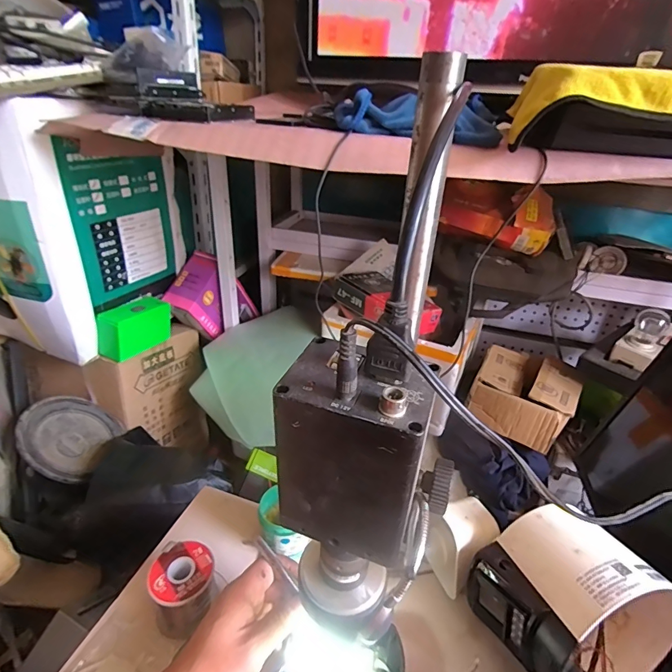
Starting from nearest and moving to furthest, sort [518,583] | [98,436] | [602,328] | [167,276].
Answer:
[518,583], [98,436], [167,276], [602,328]

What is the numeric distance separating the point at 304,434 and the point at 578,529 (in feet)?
1.143

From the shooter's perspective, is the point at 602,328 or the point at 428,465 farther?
the point at 602,328

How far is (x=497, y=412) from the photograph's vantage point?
34.71 inches

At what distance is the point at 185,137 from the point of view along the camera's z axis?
23.13 inches

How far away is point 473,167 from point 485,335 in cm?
92.6

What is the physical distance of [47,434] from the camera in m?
0.811

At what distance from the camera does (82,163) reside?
725 millimetres

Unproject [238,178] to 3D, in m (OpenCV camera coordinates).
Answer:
(-0.252, -0.407, 1.046)

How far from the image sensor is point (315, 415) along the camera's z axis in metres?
0.167

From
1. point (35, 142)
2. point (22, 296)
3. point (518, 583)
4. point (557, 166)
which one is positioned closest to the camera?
point (518, 583)

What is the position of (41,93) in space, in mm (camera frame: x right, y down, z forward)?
(-458, -376, 630)

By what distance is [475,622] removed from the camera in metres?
0.443

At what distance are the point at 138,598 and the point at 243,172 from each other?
3.036 feet

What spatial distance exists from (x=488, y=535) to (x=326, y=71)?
103.7 centimetres

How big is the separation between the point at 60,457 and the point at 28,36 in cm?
75.1

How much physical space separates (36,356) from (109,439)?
31.3 centimetres

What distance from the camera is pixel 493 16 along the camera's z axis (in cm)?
84.3

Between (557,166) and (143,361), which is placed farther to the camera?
(143,361)

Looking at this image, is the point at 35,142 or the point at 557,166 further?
the point at 35,142

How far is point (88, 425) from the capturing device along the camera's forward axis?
89.4cm

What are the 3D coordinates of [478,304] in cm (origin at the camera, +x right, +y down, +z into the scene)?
(35.8, -8.0, 102.1)

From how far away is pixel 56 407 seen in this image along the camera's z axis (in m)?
0.852
